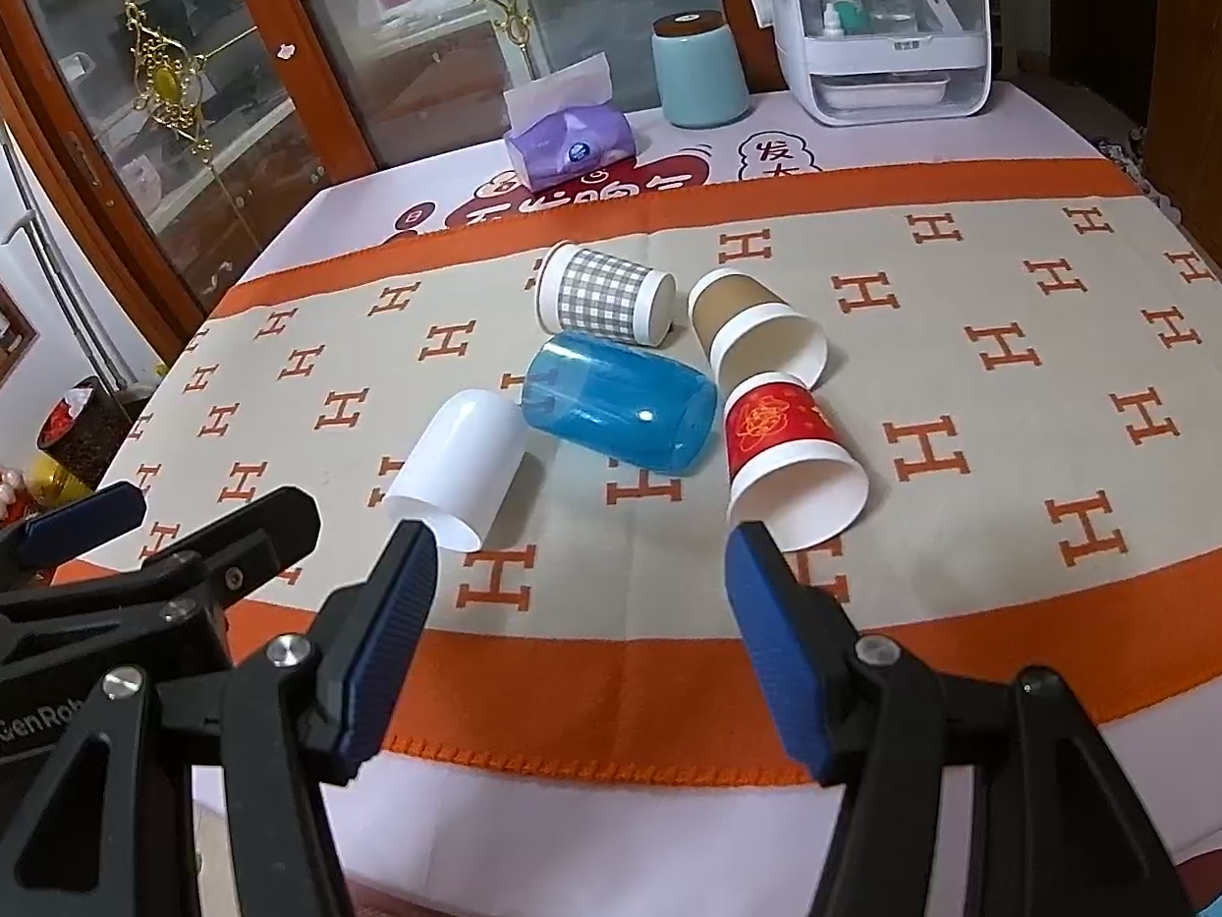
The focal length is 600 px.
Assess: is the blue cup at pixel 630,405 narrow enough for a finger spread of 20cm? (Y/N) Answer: Y
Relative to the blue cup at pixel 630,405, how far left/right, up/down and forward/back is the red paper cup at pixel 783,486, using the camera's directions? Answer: 7.5cm to the right, 3.9cm down, 4.6cm back
